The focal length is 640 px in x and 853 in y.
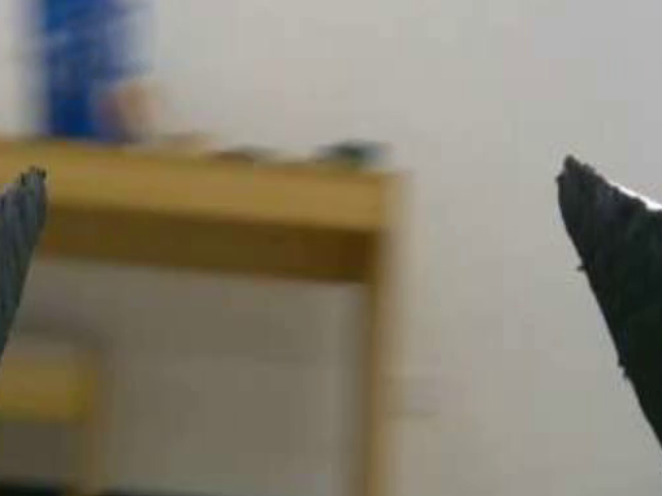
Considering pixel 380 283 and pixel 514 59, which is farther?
pixel 514 59

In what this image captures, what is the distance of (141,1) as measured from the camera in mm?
1757

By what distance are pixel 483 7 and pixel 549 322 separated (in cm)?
70.8

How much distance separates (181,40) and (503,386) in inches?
46.80

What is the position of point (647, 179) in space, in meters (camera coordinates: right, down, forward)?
(0.896, -0.152, 1.929)

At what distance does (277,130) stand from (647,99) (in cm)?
106.8

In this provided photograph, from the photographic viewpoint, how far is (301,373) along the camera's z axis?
182.8 centimetres

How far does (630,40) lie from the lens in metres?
1.921

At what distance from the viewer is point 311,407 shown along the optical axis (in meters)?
1.835

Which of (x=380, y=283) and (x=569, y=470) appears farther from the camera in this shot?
(x=569, y=470)

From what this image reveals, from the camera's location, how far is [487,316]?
1900 millimetres

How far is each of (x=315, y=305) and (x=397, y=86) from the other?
0.528 meters

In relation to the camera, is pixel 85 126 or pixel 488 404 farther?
pixel 488 404

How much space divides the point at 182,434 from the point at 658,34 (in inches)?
63.72

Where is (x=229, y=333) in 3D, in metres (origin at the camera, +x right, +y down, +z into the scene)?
(-0.290, 0.179, 1.802)

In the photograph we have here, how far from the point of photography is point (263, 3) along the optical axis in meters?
1.792

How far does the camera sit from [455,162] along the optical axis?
1.874 m

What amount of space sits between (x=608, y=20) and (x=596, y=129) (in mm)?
240

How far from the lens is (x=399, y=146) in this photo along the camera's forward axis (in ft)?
6.080

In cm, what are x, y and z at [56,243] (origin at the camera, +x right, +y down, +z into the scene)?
(-76.8, -0.9, 170.8)

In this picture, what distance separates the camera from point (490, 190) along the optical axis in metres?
1.889
